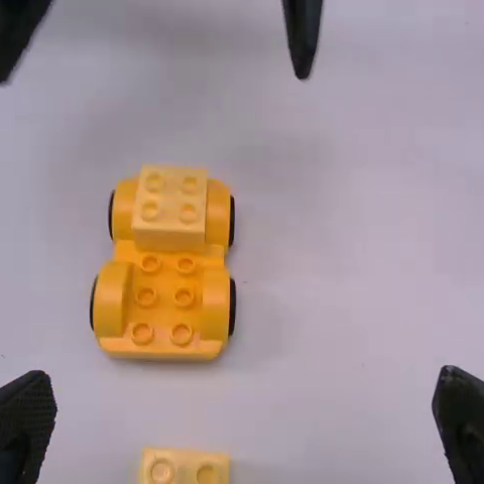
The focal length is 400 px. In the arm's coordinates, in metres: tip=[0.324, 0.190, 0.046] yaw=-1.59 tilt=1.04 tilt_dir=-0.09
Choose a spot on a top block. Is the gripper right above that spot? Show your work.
Top block: pixel (170, 207)
Going straight down, the gripper lands at: (219, 439)
Gap right in the image ≈ -0.027 m
Gap up in the image ≈ 0.087 m
Image right, in the arm's axes = (cos(yaw), sin(yaw)) = (cos(-1.59), sin(-1.59)) = (-0.019, -1.000)
Image up, in the arm's axes = (-sin(yaw), cos(yaw)) = (1.000, -0.019)
Move = gap right * image right + gap up * image up = -0.027 * (-0.019, -1.000) + 0.087 * (1.000, -0.019) = (0.088, 0.025) m
New position = tip + move = (0.324, 0.190) + (0.088, 0.025) = (0.412, 0.215) m
Distance to move = sqrt(0.088^2 + 0.025^2) = 0.091 m
Lined up (within 0.02 m)? 0.091 >= 0.02, so no
